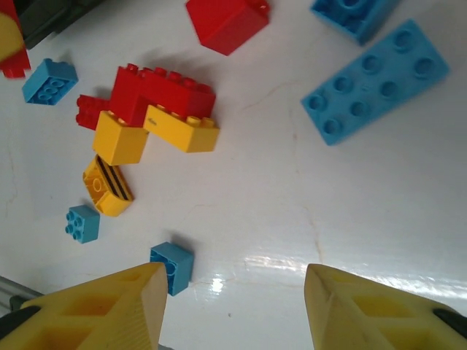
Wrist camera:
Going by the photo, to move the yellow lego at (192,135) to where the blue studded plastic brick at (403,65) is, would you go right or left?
right
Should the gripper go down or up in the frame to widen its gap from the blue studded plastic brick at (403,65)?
down
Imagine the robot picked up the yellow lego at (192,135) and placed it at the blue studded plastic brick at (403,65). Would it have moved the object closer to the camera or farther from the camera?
closer
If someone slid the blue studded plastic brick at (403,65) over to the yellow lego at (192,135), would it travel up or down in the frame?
down
